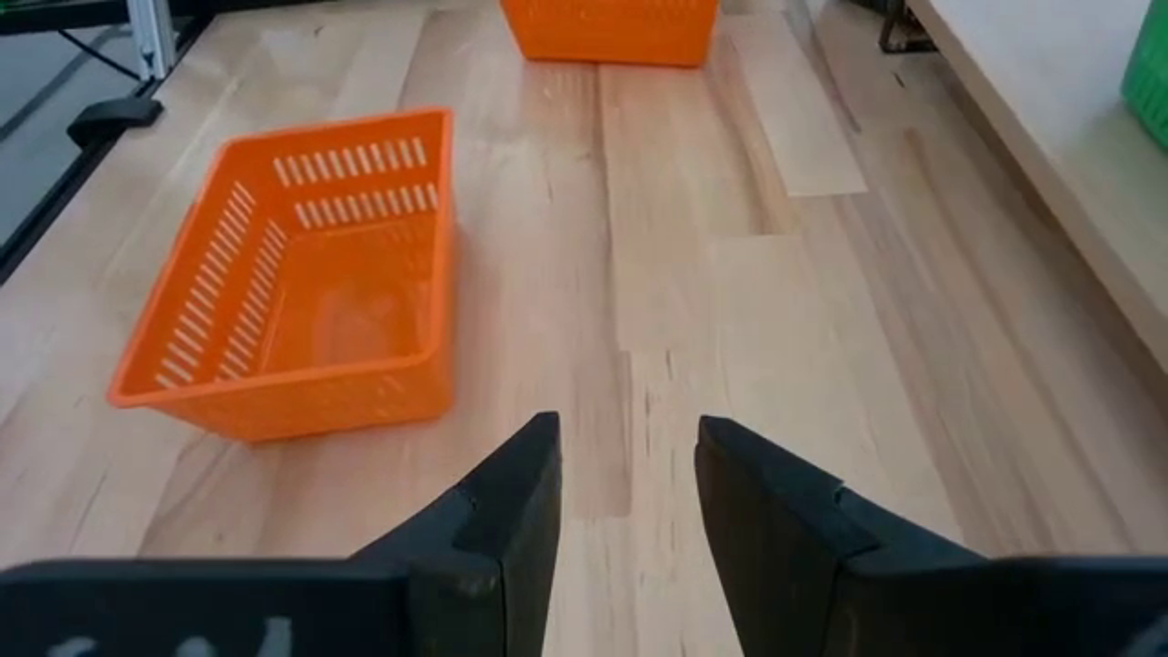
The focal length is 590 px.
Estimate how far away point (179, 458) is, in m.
0.241
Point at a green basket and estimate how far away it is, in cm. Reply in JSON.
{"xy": [1145, 81], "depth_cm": 24.1}
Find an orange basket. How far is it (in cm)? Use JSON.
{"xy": [289, 344], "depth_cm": 27.2}
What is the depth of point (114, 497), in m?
0.233
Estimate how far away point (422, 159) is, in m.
0.294
